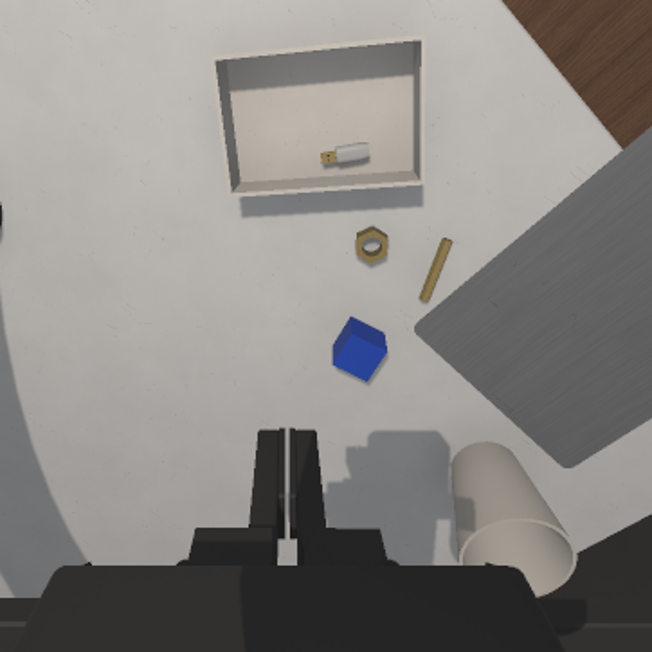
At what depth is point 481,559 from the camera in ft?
1.653

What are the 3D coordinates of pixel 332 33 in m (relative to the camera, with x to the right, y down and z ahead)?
(0.004, -0.217, 0.375)

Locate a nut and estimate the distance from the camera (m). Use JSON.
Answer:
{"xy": [379, 251], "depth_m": 0.444}

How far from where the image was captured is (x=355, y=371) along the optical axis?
0.468 m

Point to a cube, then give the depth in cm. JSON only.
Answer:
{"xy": [359, 348], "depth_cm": 45.7}

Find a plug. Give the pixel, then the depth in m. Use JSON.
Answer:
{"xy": [346, 153], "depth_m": 0.402}

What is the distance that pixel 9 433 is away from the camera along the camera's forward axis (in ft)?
1.826

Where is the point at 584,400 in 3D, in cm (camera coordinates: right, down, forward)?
(23.5, 6.6, 51.6)

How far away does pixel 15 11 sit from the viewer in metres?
0.368

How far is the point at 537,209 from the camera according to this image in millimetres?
435

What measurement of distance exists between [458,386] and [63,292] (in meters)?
0.381

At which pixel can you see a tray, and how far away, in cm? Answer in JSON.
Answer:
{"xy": [323, 116], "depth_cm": 40.0}

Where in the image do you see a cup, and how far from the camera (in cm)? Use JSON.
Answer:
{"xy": [499, 499], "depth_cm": 46.3}

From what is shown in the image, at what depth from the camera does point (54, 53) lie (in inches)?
15.04

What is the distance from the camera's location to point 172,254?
1.504 ft

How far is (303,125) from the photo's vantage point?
1.322 feet
